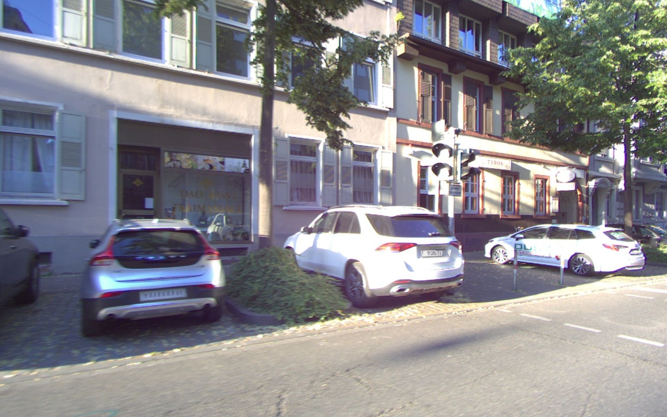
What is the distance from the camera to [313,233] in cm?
816

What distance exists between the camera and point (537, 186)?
20.8 m

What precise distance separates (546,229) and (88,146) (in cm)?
1357

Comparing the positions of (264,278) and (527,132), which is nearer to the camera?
(264,278)

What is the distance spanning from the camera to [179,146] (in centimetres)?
1104

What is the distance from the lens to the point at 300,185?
44.3 feet

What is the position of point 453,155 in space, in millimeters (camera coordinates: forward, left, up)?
(7832, -2509, 1057)

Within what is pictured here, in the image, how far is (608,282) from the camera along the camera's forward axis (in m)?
9.21

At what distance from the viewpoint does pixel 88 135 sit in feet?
32.4

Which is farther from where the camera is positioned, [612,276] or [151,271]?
[612,276]

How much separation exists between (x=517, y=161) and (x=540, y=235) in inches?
333

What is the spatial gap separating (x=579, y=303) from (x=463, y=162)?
330cm

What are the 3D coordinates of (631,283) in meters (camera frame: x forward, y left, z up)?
(9.18, -7.38, -1.79)

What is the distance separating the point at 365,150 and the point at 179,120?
7032 mm

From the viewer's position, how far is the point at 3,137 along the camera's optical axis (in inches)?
370

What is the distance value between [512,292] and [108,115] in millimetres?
10884

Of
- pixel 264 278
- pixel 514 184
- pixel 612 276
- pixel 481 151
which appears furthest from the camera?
pixel 514 184

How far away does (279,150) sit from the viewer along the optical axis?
12.5 meters

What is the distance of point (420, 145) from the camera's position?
15826 mm

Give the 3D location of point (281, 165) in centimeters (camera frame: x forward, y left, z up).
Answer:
(1257, 175, 138)

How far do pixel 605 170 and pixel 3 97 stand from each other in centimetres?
2889

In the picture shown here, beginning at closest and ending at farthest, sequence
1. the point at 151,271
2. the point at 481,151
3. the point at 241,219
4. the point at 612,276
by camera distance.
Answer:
the point at 151,271 < the point at 612,276 < the point at 241,219 < the point at 481,151

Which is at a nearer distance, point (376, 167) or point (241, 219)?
point (241, 219)
